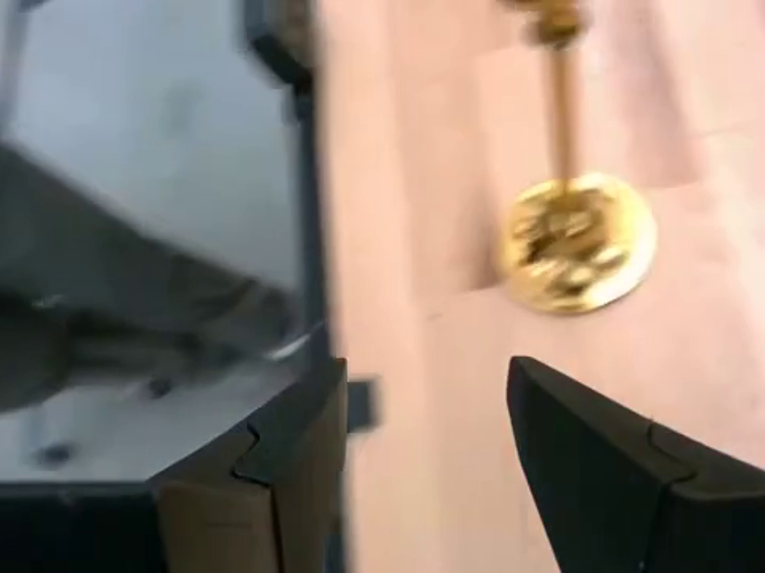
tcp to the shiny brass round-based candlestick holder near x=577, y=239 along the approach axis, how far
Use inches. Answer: I'd say 5.3 inches.
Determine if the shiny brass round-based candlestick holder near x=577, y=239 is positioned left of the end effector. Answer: No.
